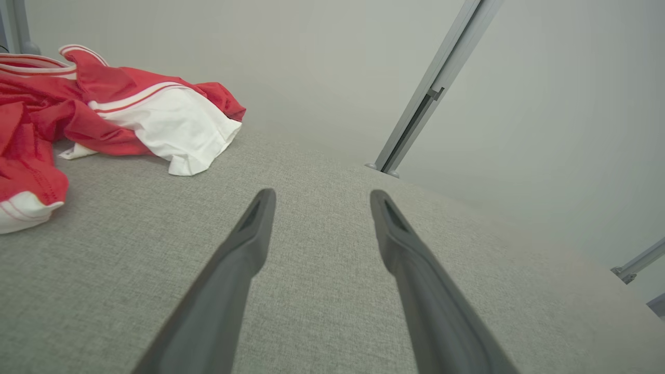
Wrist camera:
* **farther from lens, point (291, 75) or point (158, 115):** point (291, 75)
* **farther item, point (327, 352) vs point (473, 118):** point (473, 118)
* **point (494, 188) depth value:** 79.1 cm
